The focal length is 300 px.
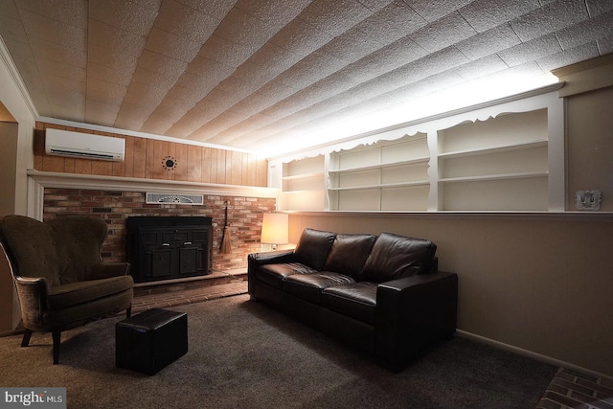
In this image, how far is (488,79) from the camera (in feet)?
7.86

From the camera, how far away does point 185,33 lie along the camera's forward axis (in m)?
1.86

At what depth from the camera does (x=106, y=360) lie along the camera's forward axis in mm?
2107

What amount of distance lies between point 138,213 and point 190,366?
264cm

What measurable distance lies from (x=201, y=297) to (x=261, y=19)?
10.3 feet

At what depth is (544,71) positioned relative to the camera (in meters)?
2.23

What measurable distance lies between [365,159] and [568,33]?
7.85 ft

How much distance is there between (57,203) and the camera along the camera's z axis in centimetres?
349

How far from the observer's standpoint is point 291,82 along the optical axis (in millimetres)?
2562

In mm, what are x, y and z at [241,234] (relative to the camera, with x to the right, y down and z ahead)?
(-1080, 496, 4941)

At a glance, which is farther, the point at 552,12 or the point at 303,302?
the point at 303,302

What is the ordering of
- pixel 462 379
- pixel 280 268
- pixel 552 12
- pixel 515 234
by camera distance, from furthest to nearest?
pixel 280 268 → pixel 515 234 → pixel 462 379 → pixel 552 12

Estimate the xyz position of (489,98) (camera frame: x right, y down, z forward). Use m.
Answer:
(1.65, -0.96, 2.67)

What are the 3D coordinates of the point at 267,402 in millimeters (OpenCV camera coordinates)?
(-218, 1116, 1666)

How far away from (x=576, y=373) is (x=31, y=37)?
4.26 meters

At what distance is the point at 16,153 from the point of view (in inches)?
104

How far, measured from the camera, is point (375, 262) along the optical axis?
282 centimetres

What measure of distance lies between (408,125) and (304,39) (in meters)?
1.72

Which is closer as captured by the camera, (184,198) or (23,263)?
(23,263)

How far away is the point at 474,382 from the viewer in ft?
6.22

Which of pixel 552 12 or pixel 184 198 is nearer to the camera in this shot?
pixel 552 12

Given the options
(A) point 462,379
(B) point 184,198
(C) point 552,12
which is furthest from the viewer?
(B) point 184,198

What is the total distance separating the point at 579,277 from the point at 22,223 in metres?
4.27
